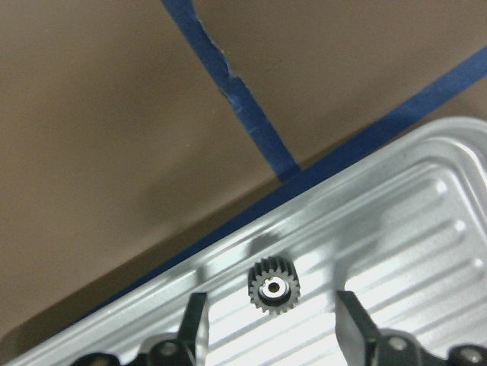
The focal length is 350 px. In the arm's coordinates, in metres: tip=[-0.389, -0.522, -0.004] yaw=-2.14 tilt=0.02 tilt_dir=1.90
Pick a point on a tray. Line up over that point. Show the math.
Tray: at (410, 228)
Going straight down, the gripper lands at: (271, 310)
Offset right in the picture ≈ 0.059 m
Offset up in the picture ≈ 0.038 m
Picture right, in the arm's axes = (cos(yaw), sin(yaw)) = (cos(-2.14), sin(-2.14)) = (-0.539, -0.842)
Picture up, in the arm's axes = (-sin(yaw), cos(yaw)) = (0.842, -0.539)
Move = offset right × picture right + offset up × picture up = 0.059 × (-0.539, -0.842) + 0.038 × (0.842, -0.539) = (0.000, -0.070) m
New position = tip + move = (-0.389, -0.522) + (0.000, -0.070) = (-0.389, -0.592) m
Distance to move = √(0.000² + (-0.070)²) = 0.070 m
Lined up before moving (within 0.02 m)? 0.070 ≥ 0.02, so no
